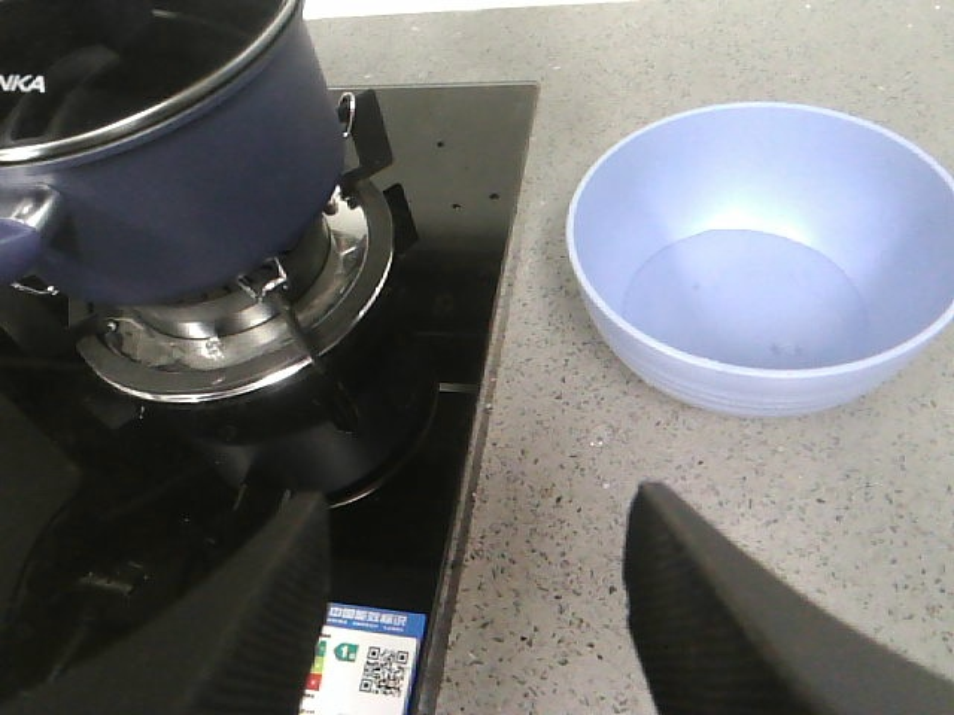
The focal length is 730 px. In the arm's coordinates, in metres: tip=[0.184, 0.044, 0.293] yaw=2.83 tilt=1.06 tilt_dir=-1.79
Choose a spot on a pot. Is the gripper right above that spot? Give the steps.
Pot: at (173, 145)
Going straight down, the gripper lands: below the picture
Gap right in the picture ≈ -0.112 m
Gap up in the picture ≈ 0.171 m
Picture right, in the arm's axes = (cos(yaw), sin(yaw)) = (cos(2.83), sin(2.83)) = (-0.952, 0.307)
Picture up, in the arm's axes = (-sin(yaw), cos(yaw)) = (-0.307, -0.952)
Move = gap right × picture right + gap up × picture up = -0.112 × (-0.952, 0.307) + 0.171 × (-0.307, -0.952) = (0.054, -0.197) m
Target = tip + move = (0.184, 0.044) + (0.054, -0.197) = (0.238, -0.153) m
Distance to move = √(0.054² + (-0.197)²) = 0.204 m
Lined up (within 0.02 m)? 0.204 ≥ 0.02, so no
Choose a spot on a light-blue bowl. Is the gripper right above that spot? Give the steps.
Light-blue bowl: at (763, 246)
Going straight down, the gripper lands: below the picture
Gap right in the picture ≈ 0.113 m
Gap up in the picture ≈ 0.207 m
Picture right, in the arm's axes = (cos(yaw), sin(yaw)) = (cos(2.83), sin(2.83)) = (-0.952, 0.307)
Picture up, in the arm's axes = (-sin(yaw), cos(yaw)) = (-0.307, -0.952)
Move = gap right × picture right + gap up × picture up = 0.113 × (-0.952, 0.307) + 0.207 × (-0.307, -0.952) = (-0.171, -0.162) m
Target = tip + move = (0.184, 0.044) + (-0.171, -0.162) = (0.013, -0.118) m
Distance to move = √((-0.171)² + (-0.162)²) = 0.236 m
Lined up (within 0.02 m)? 0.236 ≥ 0.02, so no
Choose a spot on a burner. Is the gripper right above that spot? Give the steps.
Burner: at (224, 343)
Going straight down, the gripper lands: below the picture
Gap right in the picture ≈ -0.155 m
Gap up in the picture ≈ 0.188 m
Picture right, in the arm's axes = (cos(yaw), sin(yaw)) = (cos(2.83), sin(2.83)) = (-0.952, 0.307)
Picture up, in the arm's axes = (-sin(yaw), cos(yaw)) = (-0.307, -0.952)
Move = gap right × picture right + gap up × picture up = -0.155 × (-0.952, 0.307) + 0.188 × (-0.307, -0.952) = (0.090, -0.227) m
Target = tip + move = (0.184, 0.044) + (0.090, -0.227) = (0.274, -0.183) m
Distance to move = √(0.090² + (-0.227)²) = 0.244 m
Lined up (within 0.02 m)? 0.244 ≥ 0.02, so no
